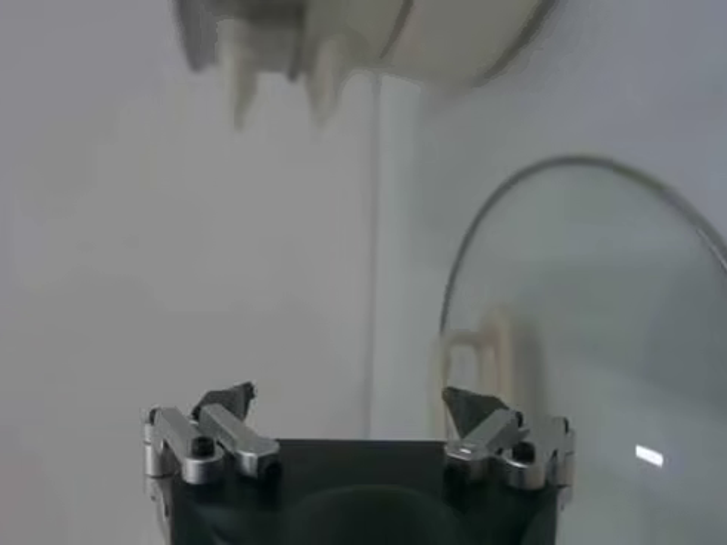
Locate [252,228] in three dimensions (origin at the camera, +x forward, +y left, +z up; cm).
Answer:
(62.7, 14.5, 5.7)

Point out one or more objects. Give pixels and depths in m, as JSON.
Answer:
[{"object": "handle", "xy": [477, 368], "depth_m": 0.400}]

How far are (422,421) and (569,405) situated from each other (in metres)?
0.232

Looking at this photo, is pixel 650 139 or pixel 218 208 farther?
pixel 218 208

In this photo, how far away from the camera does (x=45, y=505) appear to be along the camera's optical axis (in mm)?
587

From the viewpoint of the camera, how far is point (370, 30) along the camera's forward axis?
30.1cm

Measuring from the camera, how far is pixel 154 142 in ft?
1.952

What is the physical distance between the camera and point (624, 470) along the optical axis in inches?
10.24

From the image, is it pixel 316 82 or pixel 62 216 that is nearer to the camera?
pixel 316 82

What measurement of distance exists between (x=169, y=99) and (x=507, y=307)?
1.594 ft

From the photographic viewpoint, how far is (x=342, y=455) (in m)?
0.161

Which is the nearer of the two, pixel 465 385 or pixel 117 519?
pixel 465 385

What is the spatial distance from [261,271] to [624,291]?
0.460 m

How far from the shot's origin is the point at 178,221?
60.6cm

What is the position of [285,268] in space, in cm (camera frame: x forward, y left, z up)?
(63.9, 10.5, 0.5)

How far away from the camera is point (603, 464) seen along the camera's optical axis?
0.272 m

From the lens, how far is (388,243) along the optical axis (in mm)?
606

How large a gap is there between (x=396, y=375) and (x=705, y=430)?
387 mm
